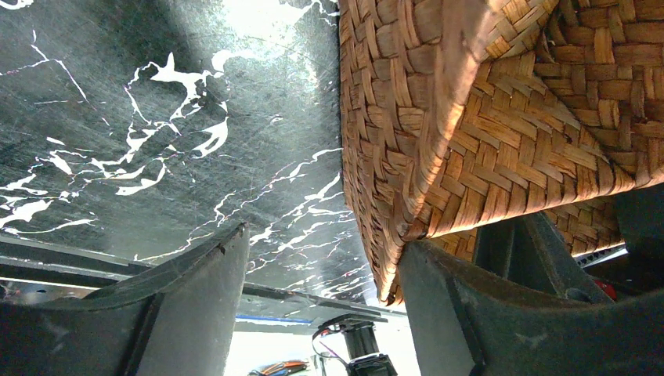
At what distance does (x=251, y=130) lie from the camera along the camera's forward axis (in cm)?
16.6

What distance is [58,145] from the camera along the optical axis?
146 millimetres

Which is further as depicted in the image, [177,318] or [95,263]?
[95,263]

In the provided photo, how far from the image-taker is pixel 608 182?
12.5 centimetres

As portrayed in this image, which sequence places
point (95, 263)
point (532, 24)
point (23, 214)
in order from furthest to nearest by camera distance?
1. point (95, 263)
2. point (23, 214)
3. point (532, 24)

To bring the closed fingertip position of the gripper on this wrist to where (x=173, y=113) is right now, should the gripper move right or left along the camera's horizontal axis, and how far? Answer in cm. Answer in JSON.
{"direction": "left", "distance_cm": 6.4}

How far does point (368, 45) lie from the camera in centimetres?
11.1

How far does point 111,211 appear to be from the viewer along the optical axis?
19.4 centimetres

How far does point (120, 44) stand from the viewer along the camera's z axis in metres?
0.116

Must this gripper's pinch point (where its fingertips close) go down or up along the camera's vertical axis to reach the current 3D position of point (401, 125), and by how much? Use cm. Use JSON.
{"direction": "up", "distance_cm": 3.7}

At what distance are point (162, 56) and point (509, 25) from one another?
0.141 m

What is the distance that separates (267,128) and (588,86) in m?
0.139

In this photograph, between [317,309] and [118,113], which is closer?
[118,113]

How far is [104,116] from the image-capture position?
0.139 m

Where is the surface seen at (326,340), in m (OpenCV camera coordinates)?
(0.000, 0.293, 0.665)

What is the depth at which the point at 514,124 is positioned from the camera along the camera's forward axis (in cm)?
14.0

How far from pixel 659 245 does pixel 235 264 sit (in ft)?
0.741

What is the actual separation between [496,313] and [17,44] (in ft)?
0.514

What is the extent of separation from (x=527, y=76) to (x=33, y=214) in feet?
0.853

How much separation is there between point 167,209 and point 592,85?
0.221 meters

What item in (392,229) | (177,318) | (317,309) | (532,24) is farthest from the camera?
(317,309)

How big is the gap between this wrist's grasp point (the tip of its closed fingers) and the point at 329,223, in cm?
12.4

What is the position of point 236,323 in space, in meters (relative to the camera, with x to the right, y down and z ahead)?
(-0.123, 0.181, 0.464)

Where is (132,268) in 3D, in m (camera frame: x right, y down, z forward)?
(-0.150, 0.060, 0.260)

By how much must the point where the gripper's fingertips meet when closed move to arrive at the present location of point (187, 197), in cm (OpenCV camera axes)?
(-7.9, -1.4, 5.0)

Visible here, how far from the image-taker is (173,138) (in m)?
0.158

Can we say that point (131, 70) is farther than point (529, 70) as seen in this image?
No
